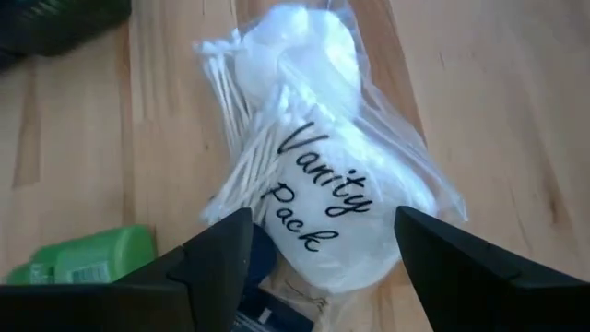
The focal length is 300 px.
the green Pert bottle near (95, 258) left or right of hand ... left
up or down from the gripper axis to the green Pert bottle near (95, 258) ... down
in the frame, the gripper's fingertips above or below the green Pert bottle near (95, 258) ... above
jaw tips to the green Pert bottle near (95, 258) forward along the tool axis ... 3.5 cm
